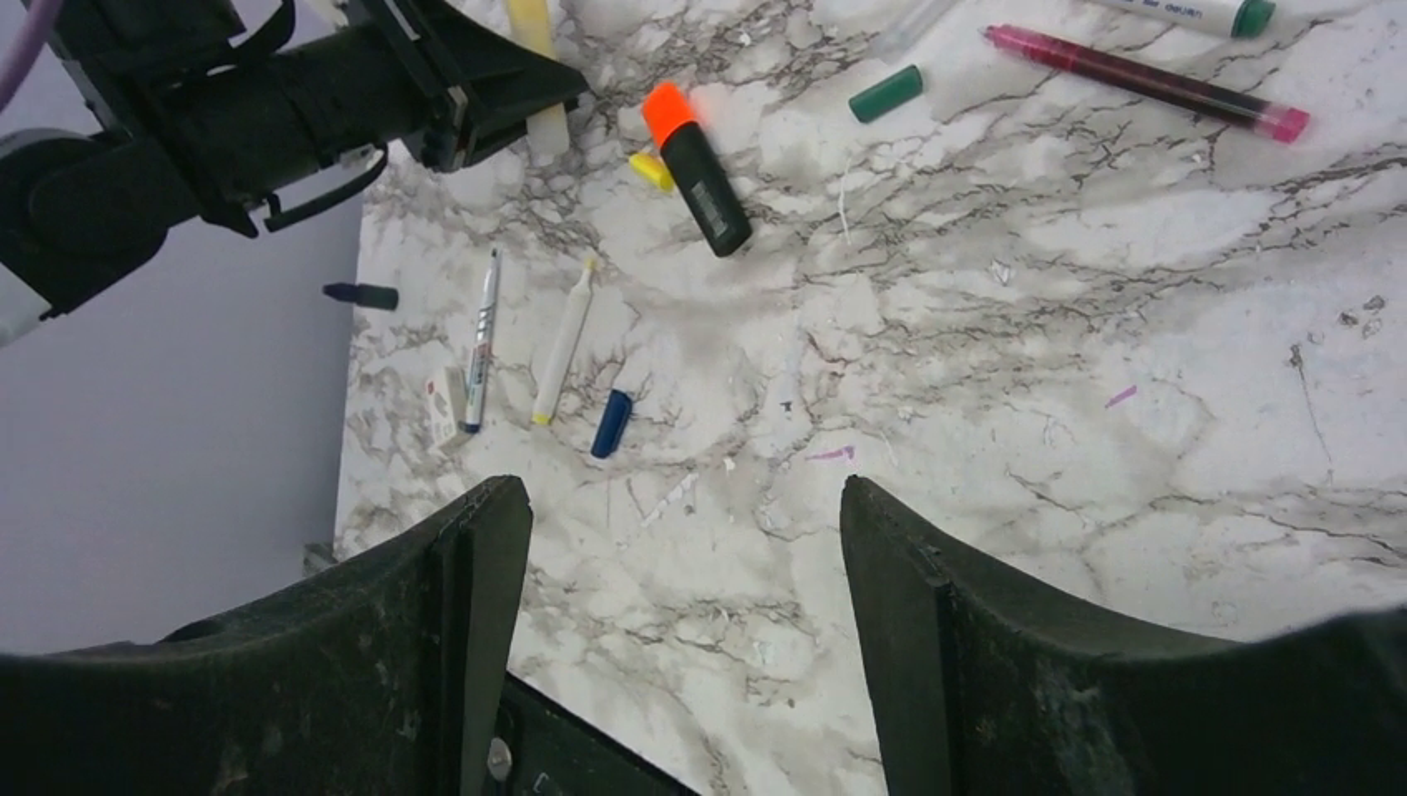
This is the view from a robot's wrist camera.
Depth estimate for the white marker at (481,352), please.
It's about 20.4 inches away.

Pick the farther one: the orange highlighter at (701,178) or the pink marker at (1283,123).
The more distant is the orange highlighter.

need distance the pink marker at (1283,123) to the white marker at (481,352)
It comes to 18.0 inches.

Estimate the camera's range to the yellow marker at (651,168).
16.0 inches.

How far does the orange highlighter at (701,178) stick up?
Its top is 0.7 inches up.

